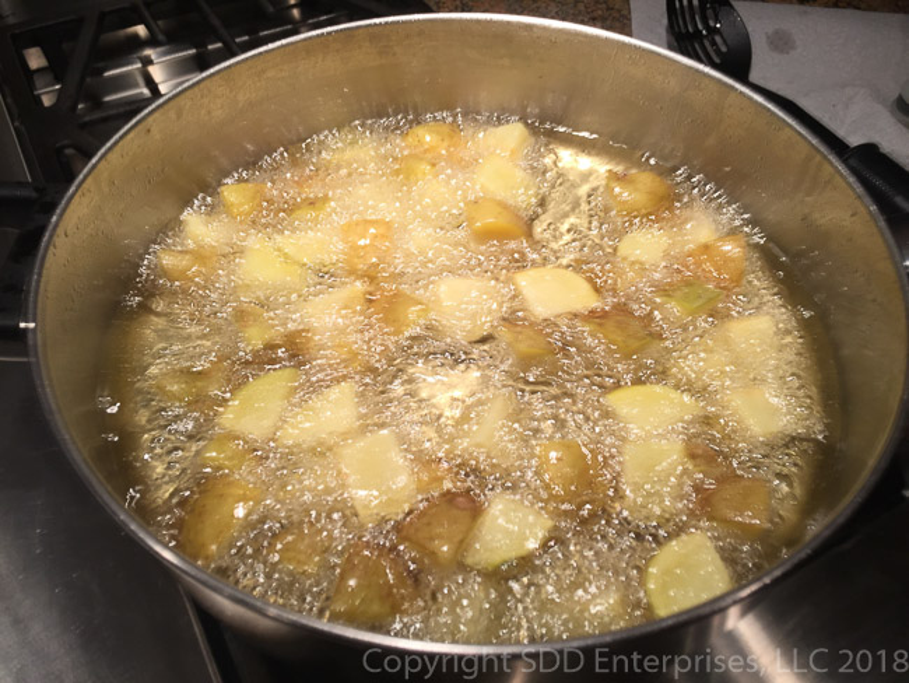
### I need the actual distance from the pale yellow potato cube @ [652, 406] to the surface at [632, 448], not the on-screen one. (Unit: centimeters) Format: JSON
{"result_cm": 1.9}

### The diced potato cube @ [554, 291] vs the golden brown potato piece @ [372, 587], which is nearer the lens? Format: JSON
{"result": "golden brown potato piece"}

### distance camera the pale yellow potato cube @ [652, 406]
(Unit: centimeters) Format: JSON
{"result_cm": 34.5}

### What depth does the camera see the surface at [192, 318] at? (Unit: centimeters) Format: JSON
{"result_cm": 38.1}

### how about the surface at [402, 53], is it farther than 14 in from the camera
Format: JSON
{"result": true}

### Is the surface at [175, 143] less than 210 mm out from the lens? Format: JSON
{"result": false}

